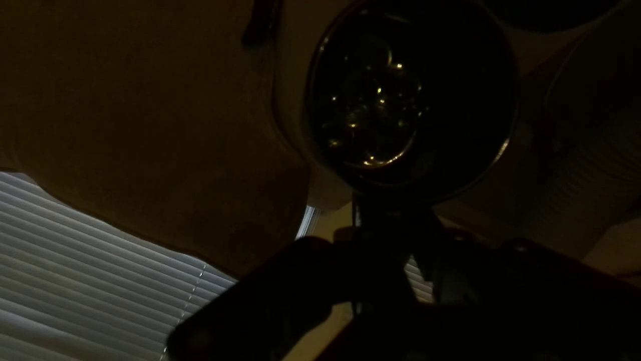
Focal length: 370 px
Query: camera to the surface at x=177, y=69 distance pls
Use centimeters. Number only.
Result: 49.3
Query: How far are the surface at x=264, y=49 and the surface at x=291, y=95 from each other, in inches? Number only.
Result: 2.8
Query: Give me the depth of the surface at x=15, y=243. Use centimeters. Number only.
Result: 80.9
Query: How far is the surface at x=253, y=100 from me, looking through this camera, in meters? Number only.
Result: 0.531
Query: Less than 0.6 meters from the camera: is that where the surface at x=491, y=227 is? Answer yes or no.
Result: no
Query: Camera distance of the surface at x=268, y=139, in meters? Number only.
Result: 0.567
